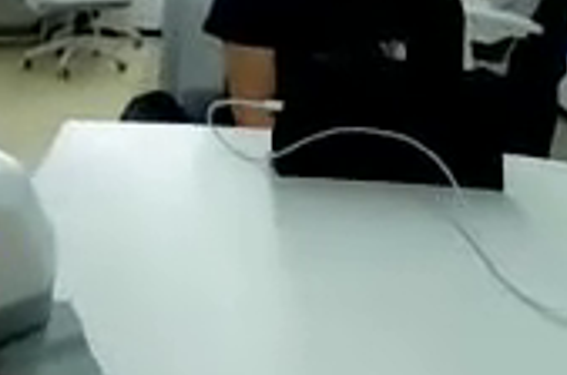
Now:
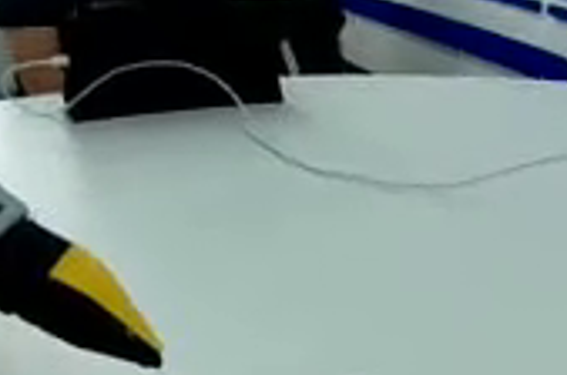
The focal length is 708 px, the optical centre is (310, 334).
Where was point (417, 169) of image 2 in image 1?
out of view
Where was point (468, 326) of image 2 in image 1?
out of view
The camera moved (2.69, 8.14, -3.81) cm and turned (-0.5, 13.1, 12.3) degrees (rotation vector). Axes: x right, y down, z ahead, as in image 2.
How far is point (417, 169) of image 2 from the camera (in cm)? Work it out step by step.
Match in image 1: out of view, so can't triangulate
Depth ≈ 58.1 cm
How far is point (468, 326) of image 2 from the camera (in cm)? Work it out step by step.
Match in image 1: out of view, so can't triangulate
Depth ≈ 37.5 cm
